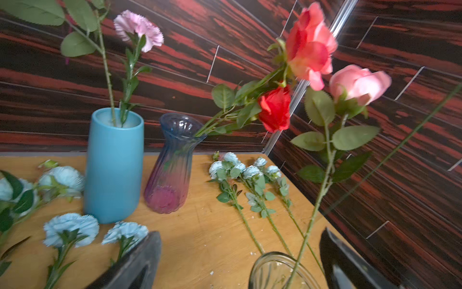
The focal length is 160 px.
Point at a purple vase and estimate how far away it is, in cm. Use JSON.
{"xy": [166, 191], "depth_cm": 37.2}
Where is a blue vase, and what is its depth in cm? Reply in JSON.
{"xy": [116, 143], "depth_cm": 26.1}
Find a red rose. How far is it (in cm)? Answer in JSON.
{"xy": [275, 101], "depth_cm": 22.7}
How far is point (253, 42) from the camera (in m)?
0.544
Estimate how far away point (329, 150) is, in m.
0.209
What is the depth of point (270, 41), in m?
0.580
